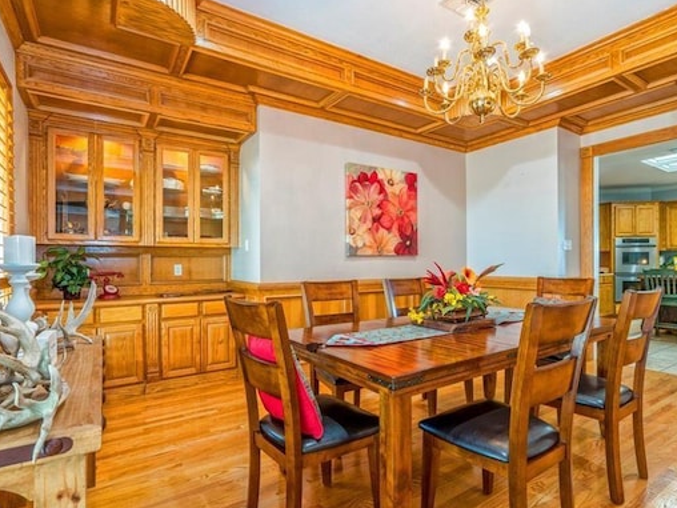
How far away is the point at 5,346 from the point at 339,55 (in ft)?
9.80

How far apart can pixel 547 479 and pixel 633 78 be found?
3057 millimetres

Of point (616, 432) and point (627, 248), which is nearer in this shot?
point (616, 432)

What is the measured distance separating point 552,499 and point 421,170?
3546 millimetres

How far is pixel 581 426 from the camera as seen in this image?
2.57 metres

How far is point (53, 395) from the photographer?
102cm

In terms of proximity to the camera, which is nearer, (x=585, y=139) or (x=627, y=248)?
(x=585, y=139)

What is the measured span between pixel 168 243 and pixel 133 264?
1.44ft

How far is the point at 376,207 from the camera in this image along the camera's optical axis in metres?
4.29

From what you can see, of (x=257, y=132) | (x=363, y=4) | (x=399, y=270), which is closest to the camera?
(x=363, y=4)

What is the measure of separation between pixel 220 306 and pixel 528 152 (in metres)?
3.54

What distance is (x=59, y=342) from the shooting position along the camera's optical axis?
188cm

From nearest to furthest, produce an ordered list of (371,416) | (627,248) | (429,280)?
(371,416), (429,280), (627,248)

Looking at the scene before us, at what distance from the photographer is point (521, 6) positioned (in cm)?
264

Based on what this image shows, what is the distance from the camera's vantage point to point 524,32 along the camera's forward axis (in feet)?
6.74

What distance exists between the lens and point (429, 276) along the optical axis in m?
2.24

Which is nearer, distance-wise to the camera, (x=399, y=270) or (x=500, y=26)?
(x=500, y=26)

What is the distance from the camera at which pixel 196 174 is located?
3.96 meters

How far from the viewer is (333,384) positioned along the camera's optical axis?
2.21 meters

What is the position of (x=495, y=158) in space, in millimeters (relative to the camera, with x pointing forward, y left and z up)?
(4714, -1865, 1136)

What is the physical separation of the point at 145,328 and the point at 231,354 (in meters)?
0.74

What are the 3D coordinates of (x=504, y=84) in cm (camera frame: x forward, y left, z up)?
(233, -98, 99)

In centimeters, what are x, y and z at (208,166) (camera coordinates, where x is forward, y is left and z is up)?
(403, 123, 84)
